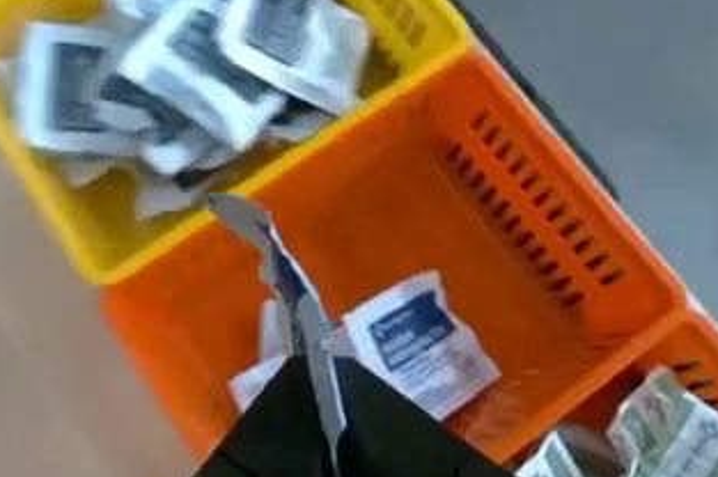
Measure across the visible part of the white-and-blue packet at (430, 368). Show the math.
Actual size: about 4.8 cm
Edges: (384, 293), (456, 410)
Size in pixels = sqrt((456 - 384)^2 + (410 - 293)^2) = 137 px
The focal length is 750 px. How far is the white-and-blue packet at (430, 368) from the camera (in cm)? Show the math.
Distance from the camera = focal length * actual size / size in pixels = 750 * 4.8 / 137 = 26.3 cm
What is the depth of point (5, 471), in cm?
27.6
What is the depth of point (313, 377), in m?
0.096
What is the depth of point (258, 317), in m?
0.283
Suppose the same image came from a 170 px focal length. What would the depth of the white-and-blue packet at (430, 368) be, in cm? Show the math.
Distance from the camera = focal length * actual size / size in pixels = 170 * 4.8 / 137 = 6.0 cm
